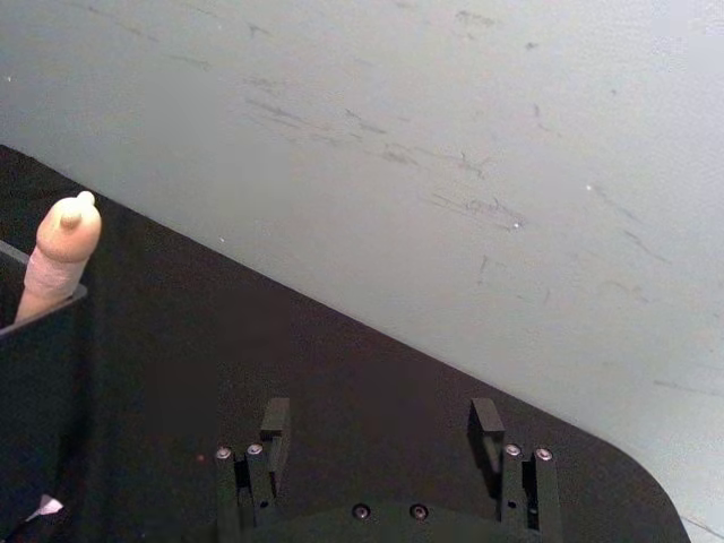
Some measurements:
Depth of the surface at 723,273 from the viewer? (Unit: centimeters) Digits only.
35.2
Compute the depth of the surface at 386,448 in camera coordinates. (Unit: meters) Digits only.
0.321
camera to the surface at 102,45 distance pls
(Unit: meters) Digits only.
0.436
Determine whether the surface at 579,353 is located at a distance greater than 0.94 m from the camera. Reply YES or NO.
NO
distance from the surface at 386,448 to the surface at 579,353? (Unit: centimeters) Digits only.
21.0
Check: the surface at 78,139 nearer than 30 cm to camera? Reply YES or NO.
NO
